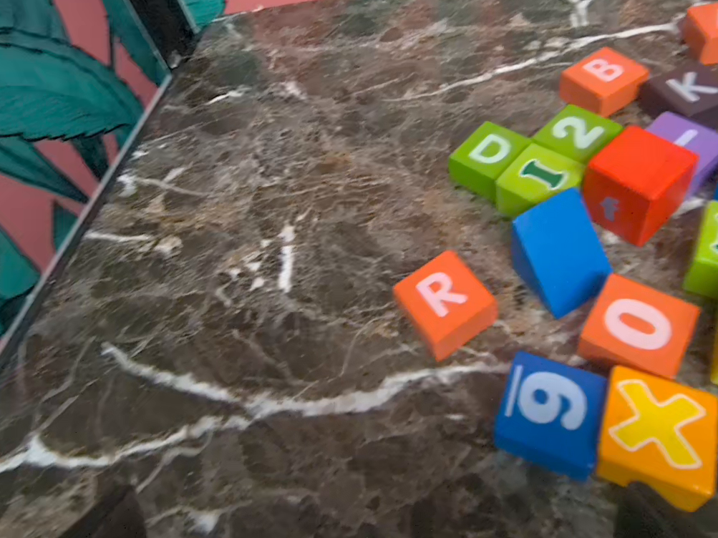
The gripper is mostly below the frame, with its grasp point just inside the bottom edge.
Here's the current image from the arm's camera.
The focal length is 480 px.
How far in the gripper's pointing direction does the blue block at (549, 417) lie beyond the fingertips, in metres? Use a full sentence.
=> Looking down the gripper's axis, the fingertips are behind the blue block at (549, 417) by 0.05 m.
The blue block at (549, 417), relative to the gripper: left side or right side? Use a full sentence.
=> To reach the blue block at (549, 417), the hand has to go right.
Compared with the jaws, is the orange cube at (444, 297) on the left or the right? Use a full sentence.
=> Aligning the TCP with the orange cube at (444, 297) requires a shift to the right.
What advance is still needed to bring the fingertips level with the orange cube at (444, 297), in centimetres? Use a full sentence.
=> In the pointing direction, the distance still to close between the jaws and the orange cube at (444, 297) is 9 cm.
